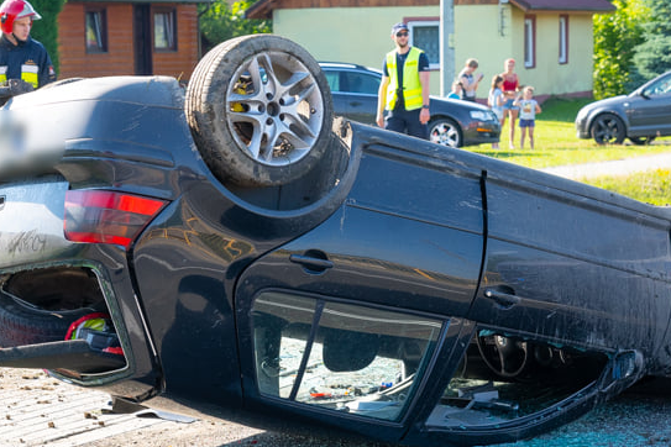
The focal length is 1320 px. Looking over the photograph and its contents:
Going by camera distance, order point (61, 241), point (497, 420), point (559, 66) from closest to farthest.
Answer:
point (61, 241)
point (497, 420)
point (559, 66)

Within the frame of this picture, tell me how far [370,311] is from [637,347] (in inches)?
53.1

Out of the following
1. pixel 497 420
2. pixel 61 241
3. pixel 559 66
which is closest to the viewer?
pixel 61 241

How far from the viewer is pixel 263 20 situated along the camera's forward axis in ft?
146

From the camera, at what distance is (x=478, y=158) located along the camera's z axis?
203 inches

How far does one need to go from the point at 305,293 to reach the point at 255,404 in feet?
1.50

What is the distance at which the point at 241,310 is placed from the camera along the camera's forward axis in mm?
4710

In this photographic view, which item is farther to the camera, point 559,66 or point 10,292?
point 559,66

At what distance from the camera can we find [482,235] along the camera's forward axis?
5055mm

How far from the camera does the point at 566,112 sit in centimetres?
3760

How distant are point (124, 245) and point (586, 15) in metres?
41.8

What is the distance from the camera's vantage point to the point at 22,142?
467cm

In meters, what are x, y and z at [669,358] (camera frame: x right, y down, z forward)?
(1.46, 0.59, 5.69)

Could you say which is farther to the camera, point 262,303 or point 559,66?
point 559,66

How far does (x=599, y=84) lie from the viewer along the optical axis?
4338 centimetres

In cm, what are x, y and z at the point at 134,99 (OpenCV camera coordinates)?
(-69, -42, 456)

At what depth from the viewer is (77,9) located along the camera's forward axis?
3626 cm

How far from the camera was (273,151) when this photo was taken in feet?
15.3

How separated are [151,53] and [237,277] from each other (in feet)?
116

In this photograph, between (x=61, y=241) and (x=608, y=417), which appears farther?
(x=608, y=417)

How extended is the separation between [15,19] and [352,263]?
528 centimetres

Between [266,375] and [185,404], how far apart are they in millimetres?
319

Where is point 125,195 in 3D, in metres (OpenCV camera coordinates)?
(-0.71, -0.09, 4.48)
